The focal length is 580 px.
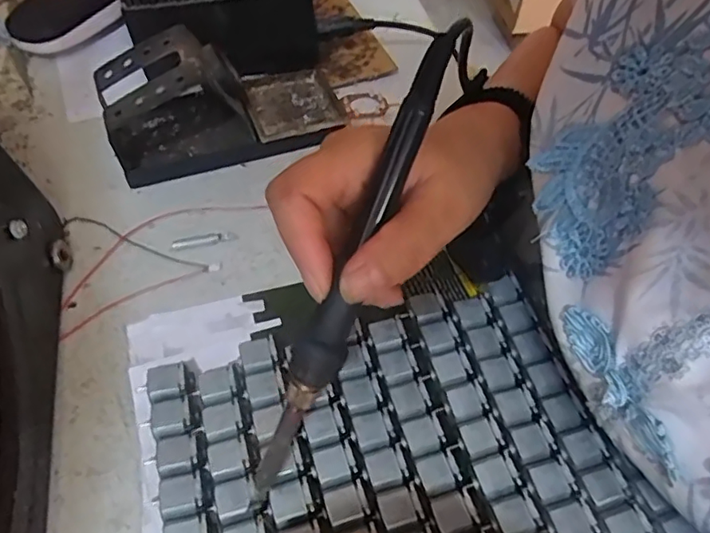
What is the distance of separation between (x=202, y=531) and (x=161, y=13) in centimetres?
35.0

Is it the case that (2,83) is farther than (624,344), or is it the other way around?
(2,83)

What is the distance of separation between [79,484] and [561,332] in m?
0.24

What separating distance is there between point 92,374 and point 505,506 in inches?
8.87

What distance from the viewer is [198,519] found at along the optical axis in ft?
0.85

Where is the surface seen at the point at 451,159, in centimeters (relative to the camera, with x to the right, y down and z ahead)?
(4.0, -4.4, 24.1)

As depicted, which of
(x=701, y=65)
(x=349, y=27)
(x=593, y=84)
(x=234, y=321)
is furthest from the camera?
(x=349, y=27)

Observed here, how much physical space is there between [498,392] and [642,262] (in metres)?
0.12

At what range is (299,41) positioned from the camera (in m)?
0.46

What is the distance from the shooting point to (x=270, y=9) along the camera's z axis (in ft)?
1.42

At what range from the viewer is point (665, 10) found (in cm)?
22.6

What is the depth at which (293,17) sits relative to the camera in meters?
0.44

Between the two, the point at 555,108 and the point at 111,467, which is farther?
the point at 111,467

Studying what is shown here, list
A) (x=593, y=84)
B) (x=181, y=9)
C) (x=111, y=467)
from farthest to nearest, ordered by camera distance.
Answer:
(x=181, y=9)
(x=111, y=467)
(x=593, y=84)

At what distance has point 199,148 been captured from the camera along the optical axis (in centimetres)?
42.5

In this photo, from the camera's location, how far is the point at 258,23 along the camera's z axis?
43.5 centimetres

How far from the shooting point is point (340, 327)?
232 millimetres

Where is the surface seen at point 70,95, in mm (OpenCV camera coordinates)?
(-221, -133, 452)

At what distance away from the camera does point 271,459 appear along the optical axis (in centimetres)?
25.0

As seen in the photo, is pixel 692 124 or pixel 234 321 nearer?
pixel 692 124

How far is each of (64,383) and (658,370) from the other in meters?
0.29

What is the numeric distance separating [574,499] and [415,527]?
0.08m

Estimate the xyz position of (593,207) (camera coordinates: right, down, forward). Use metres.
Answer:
(0.100, -0.025, 0.244)
